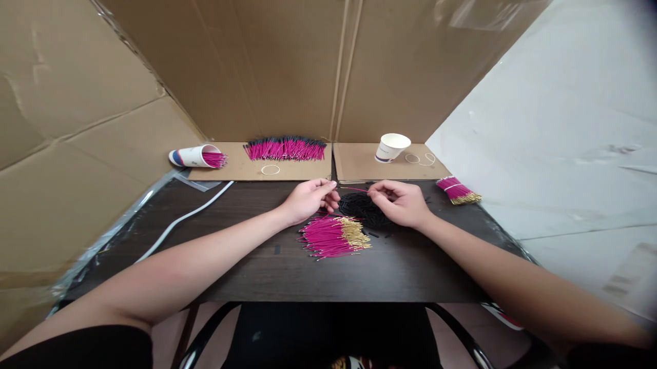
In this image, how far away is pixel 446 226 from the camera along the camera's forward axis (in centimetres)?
27.3

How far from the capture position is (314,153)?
0.474m

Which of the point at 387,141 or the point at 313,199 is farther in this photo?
the point at 387,141

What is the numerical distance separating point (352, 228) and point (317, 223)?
0.224ft

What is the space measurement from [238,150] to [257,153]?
70 millimetres

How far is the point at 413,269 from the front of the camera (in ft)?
0.943

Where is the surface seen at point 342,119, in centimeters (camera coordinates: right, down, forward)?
(5.4, -24.1, 44.7)

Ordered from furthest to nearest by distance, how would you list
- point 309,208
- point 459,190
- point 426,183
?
point 426,183 → point 459,190 → point 309,208

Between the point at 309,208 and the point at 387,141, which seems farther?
the point at 387,141

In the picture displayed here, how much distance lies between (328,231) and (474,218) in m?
0.344

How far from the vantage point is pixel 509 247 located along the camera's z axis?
1.106ft

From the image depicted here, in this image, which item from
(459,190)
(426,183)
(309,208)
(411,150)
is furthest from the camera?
(411,150)

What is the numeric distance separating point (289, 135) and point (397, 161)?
33.9 centimetres

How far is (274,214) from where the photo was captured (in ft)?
0.960

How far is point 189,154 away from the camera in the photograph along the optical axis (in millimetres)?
383

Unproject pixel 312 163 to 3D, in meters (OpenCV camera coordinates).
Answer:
(-0.026, -0.080, 0.454)

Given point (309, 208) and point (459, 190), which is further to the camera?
point (459, 190)

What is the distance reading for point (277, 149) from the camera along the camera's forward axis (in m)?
0.465

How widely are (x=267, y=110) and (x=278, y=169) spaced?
20.0 centimetres

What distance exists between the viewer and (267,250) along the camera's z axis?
0.303 meters

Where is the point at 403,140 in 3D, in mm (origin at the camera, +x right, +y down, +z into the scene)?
(204, -151, 411)

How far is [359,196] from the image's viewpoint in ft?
1.279

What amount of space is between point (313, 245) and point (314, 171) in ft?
0.776
